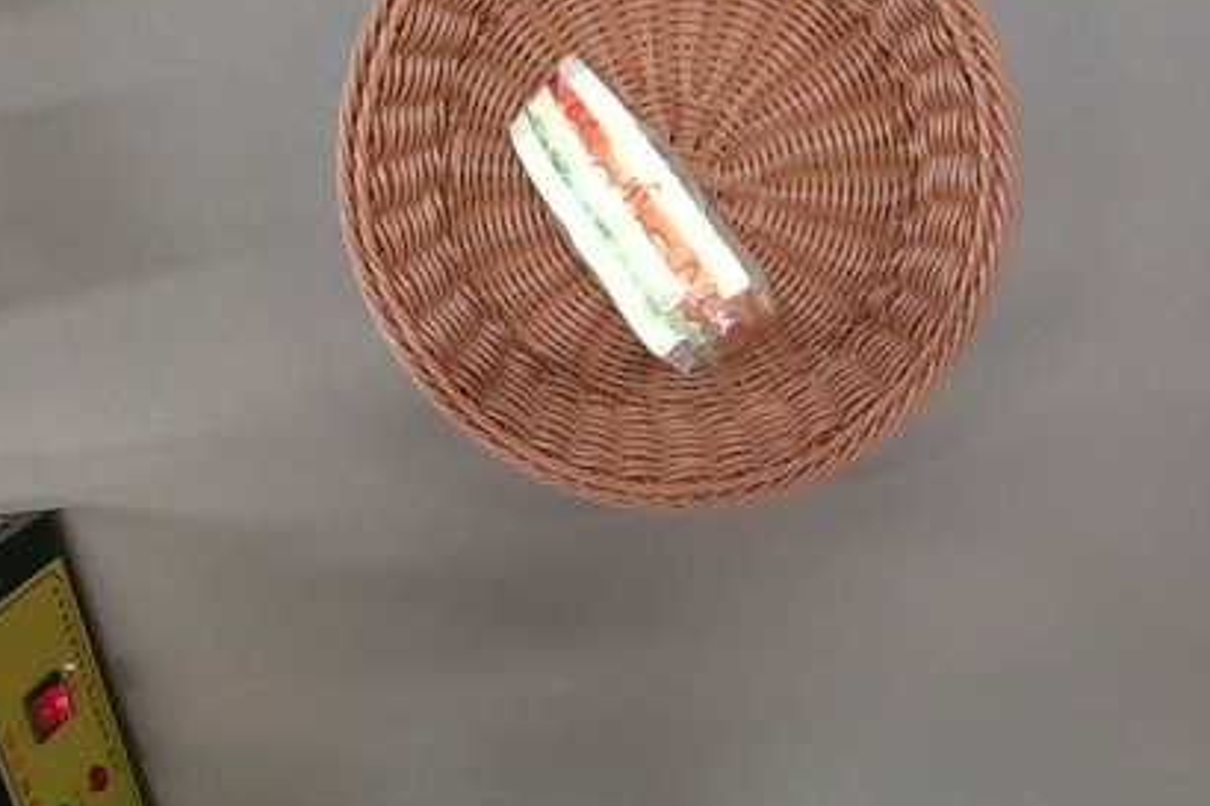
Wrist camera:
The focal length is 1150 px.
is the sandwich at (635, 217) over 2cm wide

yes

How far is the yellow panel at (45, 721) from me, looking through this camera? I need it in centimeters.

56.4

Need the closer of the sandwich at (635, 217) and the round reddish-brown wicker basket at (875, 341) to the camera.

sandwich

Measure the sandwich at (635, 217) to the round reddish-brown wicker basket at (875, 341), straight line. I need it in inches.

5.7

